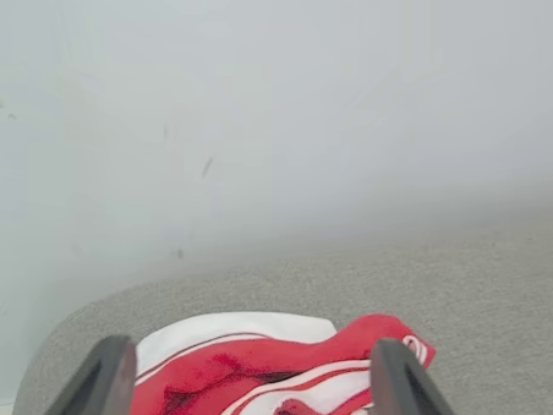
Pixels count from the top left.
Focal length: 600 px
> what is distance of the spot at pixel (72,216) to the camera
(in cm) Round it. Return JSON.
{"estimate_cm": 49}
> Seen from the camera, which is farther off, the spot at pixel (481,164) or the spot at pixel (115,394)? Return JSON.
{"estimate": "spot at pixel (481,164)"}
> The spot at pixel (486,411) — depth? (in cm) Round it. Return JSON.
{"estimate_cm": 31}
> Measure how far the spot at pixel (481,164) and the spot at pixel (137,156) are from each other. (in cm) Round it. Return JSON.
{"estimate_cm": 29}
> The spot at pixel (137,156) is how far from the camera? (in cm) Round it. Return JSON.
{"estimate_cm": 47}
